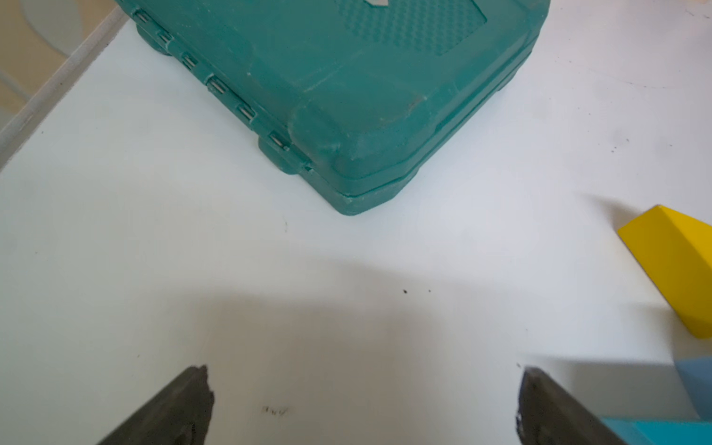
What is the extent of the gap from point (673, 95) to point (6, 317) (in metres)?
0.426

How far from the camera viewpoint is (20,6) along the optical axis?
0.222 m

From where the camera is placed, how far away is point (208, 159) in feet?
0.591

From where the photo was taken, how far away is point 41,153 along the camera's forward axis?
175 mm

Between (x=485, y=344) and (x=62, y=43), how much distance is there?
366 mm

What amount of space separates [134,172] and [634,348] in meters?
0.265

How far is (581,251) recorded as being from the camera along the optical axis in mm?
169

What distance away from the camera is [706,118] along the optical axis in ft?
0.738

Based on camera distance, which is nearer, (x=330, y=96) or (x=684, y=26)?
(x=330, y=96)

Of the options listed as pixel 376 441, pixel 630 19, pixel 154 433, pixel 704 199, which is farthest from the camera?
pixel 630 19

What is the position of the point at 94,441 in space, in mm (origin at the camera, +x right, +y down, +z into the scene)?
(-95, 74, 122)

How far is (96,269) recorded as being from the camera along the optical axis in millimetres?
149

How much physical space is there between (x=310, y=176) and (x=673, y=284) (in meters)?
0.188

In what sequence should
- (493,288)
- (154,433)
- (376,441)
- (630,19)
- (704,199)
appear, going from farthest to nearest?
(630,19) > (704,199) > (493,288) > (376,441) > (154,433)

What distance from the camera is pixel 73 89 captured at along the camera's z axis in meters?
0.196

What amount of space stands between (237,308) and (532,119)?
214 millimetres

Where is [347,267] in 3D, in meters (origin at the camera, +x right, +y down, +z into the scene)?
(-0.004, 0.020, 0.157)

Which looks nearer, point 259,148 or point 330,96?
point 330,96

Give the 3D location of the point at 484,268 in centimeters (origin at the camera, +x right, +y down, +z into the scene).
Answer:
(6.6, 2.2, 16.1)

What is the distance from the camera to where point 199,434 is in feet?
0.309

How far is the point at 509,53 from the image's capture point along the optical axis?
0.171m

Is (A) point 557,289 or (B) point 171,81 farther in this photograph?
(B) point 171,81

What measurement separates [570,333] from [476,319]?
4.6 centimetres
